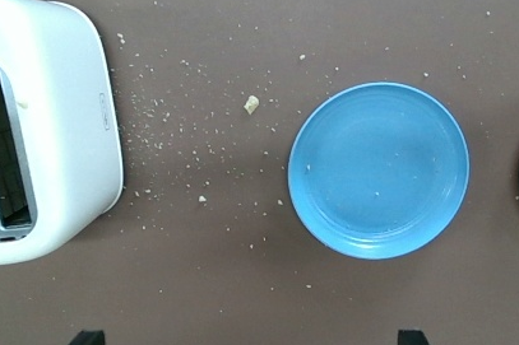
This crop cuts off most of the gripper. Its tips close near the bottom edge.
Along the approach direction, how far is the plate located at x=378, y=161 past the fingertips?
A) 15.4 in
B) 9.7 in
A
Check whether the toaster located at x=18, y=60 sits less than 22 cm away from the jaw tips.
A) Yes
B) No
B
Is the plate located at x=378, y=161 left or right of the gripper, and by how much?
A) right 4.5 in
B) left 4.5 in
A
